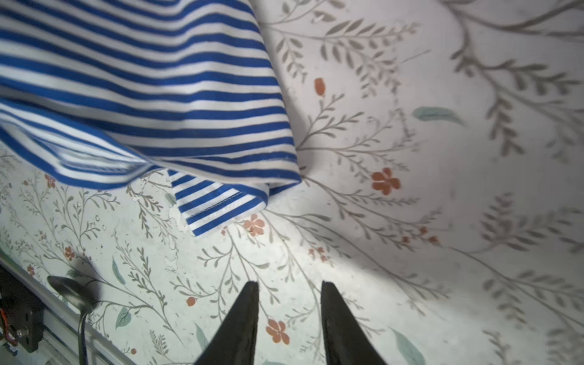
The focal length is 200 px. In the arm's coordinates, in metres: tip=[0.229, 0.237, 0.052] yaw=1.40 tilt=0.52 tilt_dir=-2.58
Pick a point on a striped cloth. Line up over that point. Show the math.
Striped cloth: at (138, 86)
Where the gripper would land: (310, 255)
Error right in the image ~ -0.093 m
Error up in the image ~ 0.097 m
Image right, in the arm's axes = (cos(yaw), sin(yaw)) = (cos(1.40), sin(1.40)) = (0.170, 0.985)
Image up, in the arm's axes = (-sin(yaw), cos(yaw)) = (-0.985, 0.170)
Move = error right * image right + error up * image up = -0.093 * (0.170, 0.985) + 0.097 * (-0.985, 0.170) = (-0.111, -0.075) m
Target = tip + move = (0.229, 0.237) + (-0.111, -0.075) = (0.118, 0.162) m
Length of the move = sqrt((-0.111)**2 + (-0.075)**2) = 0.134 m
Lined up before moving (within 0.02 m)? 0.134 >= 0.02, so no
